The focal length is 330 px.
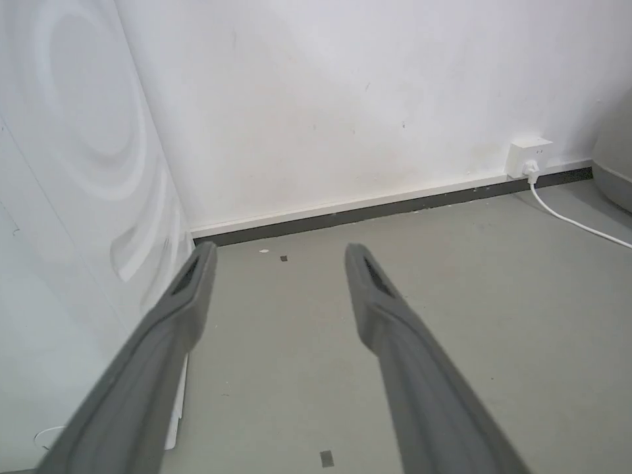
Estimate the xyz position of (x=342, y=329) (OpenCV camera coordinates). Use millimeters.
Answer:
(49, 178, 636)

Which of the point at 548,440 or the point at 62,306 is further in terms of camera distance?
the point at 548,440

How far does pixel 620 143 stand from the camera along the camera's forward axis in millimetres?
796

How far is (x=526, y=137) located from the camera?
89.1cm

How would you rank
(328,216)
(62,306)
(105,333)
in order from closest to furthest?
(62,306), (105,333), (328,216)

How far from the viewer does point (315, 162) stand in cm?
78.3

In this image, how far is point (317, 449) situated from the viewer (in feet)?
1.544

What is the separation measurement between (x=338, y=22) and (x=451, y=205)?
21.85 inches

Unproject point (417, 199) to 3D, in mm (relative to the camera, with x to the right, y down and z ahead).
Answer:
(264, -99, 899)

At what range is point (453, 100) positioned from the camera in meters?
0.786

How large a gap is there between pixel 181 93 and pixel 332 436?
68.0 centimetres

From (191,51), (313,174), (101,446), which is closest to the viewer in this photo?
(101,446)

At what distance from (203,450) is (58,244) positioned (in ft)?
1.262

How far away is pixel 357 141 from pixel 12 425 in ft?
2.581

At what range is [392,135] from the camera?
0.794 metres

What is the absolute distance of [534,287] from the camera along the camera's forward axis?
69.8cm

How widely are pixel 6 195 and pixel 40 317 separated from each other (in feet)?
0.388

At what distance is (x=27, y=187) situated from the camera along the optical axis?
0.226 metres

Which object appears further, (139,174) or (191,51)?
(191,51)

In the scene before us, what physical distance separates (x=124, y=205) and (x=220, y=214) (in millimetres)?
397

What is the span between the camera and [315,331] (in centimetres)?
63.3

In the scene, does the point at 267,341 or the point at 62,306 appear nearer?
the point at 62,306

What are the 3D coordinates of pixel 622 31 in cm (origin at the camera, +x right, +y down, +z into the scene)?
(70.1, -47.1, 78.1)
